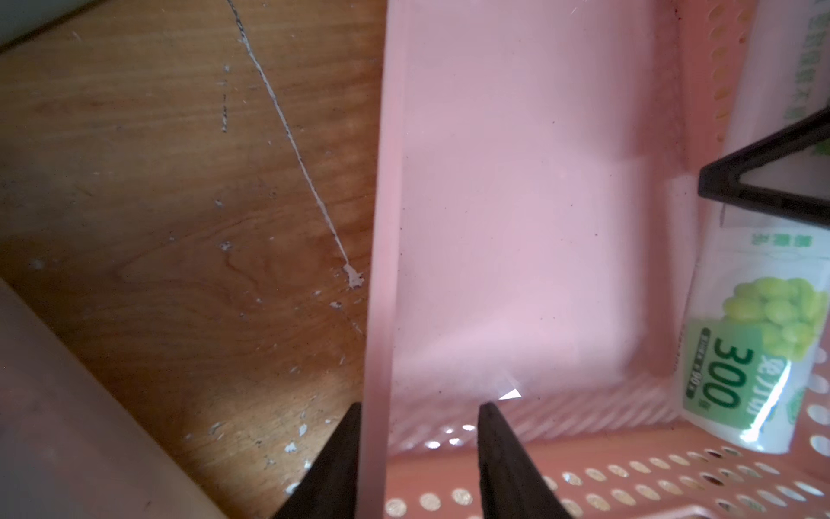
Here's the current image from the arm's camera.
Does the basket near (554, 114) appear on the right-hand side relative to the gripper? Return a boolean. true
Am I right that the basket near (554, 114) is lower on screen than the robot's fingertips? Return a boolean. false
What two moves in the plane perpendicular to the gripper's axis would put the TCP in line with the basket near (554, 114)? 8.2 cm right; 7.8 cm up
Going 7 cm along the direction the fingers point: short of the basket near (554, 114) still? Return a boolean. true
